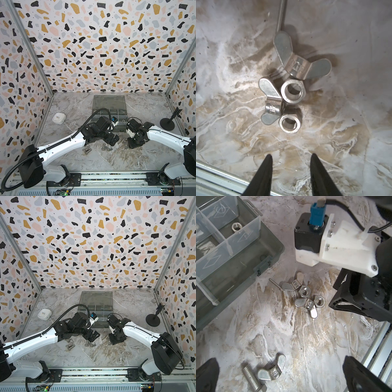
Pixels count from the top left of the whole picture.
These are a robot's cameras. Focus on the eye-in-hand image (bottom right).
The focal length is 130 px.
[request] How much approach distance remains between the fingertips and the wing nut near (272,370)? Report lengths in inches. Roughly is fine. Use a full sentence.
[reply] Depth-wise, along the approach, the wing nut near (272,370) lies in front of the fingers by 3 in.
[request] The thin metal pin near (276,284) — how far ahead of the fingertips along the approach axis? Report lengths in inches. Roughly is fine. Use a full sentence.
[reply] Along where the gripper points, the separation between its tips and the thin metal pin near (276,284) is 7 in.
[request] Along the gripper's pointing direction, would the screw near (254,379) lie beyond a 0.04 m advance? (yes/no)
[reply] yes
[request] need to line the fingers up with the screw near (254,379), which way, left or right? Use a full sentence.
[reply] Horizontally, the screw near (254,379) is offset from the gripper to the left.
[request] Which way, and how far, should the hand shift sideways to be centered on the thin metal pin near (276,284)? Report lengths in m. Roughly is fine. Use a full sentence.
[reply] The lateral move that lines the hand up with the thin metal pin near (276,284) is 0.01 m left.
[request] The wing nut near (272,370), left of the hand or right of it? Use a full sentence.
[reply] Compared with the jaws, the wing nut near (272,370) is off to the left.
